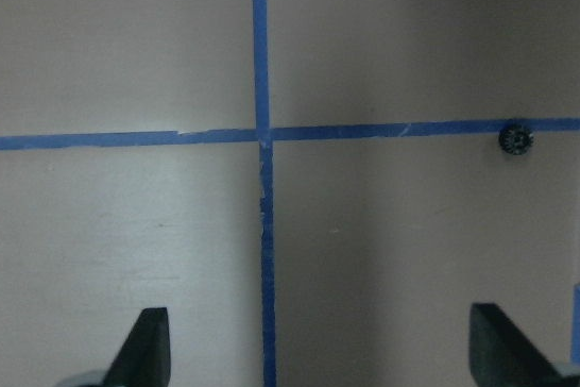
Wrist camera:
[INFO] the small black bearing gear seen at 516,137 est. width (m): 0.024
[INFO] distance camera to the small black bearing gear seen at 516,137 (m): 0.359
